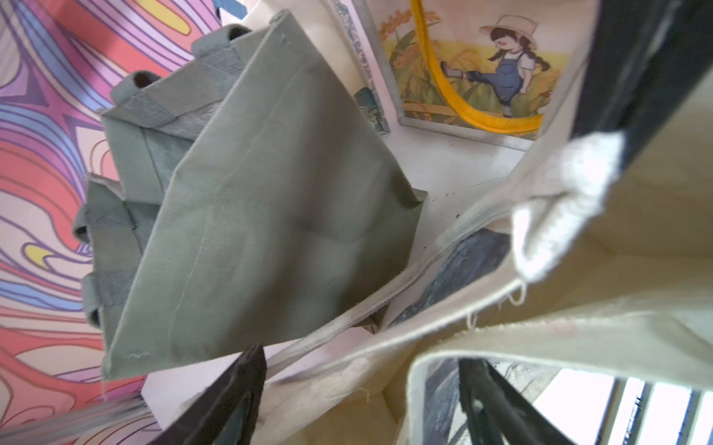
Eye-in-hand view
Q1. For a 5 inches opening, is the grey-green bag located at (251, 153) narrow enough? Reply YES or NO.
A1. NO

